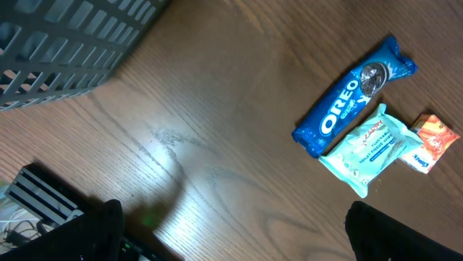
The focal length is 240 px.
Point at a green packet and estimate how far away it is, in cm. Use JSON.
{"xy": [381, 140], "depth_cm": 32.2}
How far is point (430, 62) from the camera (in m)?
0.346
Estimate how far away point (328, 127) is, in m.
0.337
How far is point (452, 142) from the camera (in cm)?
33.5
